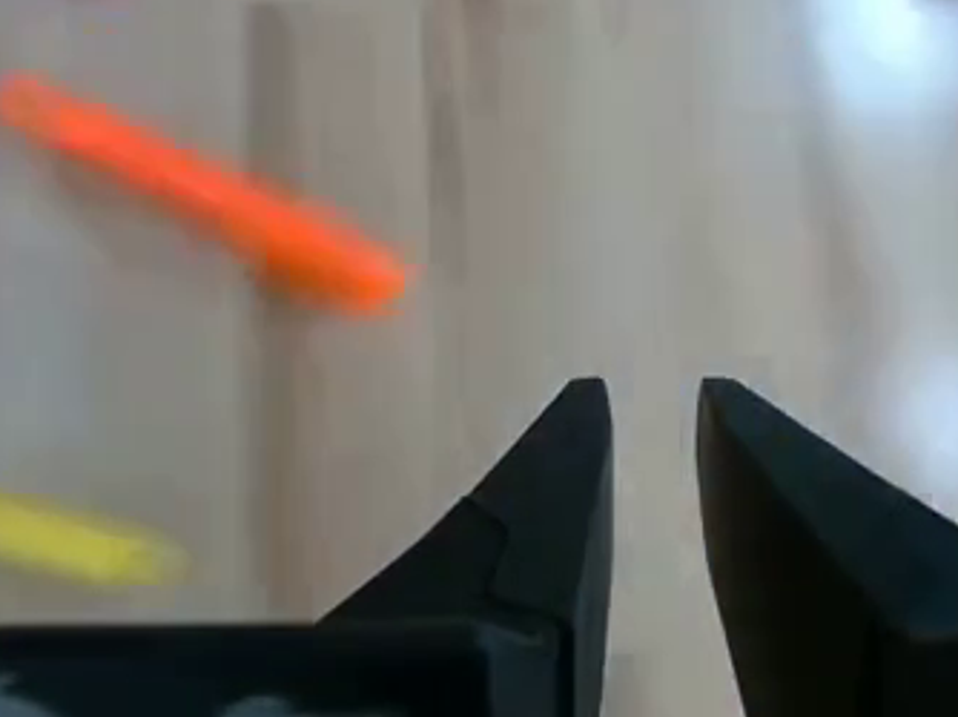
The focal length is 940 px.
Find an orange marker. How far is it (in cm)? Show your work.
Position in the image: (202, 190)
Opposite edges: (1, 75), (394, 300)
Size in the image = √((394 − 1)² + (300 − 75)²) = 453 px
Real size ≈ 8.9 cm
Depth = focal length × real size ÷ size in the image = 940 × 8.9 ÷ 453 = 18.5 cm
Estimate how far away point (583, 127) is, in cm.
24.8
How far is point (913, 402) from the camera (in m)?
0.28
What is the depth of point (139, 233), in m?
0.19
